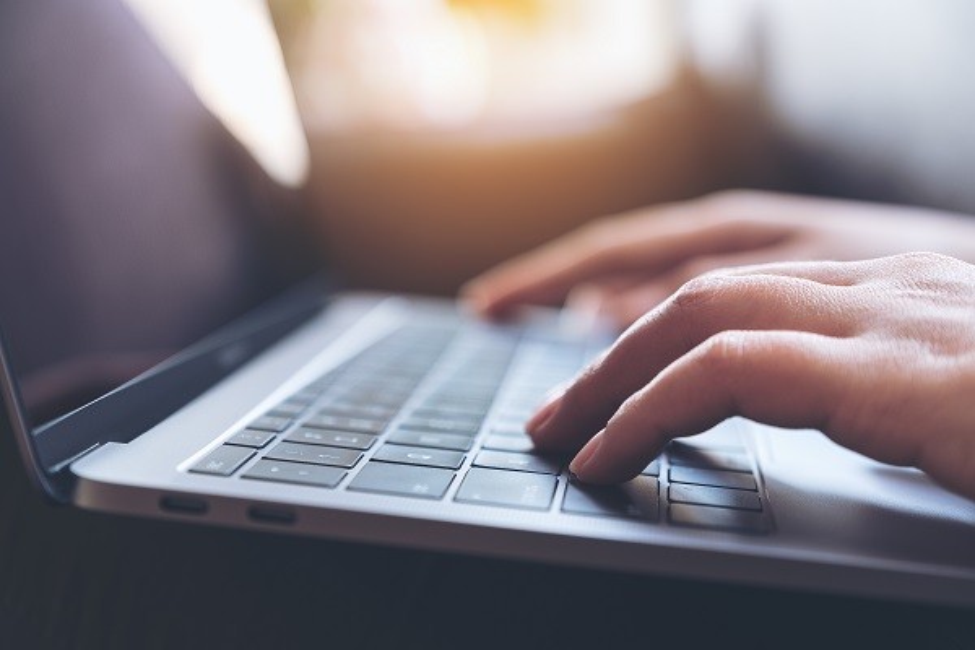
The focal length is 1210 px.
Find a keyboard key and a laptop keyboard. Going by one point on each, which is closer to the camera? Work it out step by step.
Keyboard key: pixel (402, 480), depth ~ 21.0 cm
Laptop keyboard: pixel (472, 437), depth ~ 23.4 cm
Comparison: 21.0 < 23.4
Closer: keyboard key
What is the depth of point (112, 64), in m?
0.253
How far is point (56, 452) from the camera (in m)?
0.207
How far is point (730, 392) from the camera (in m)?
0.200
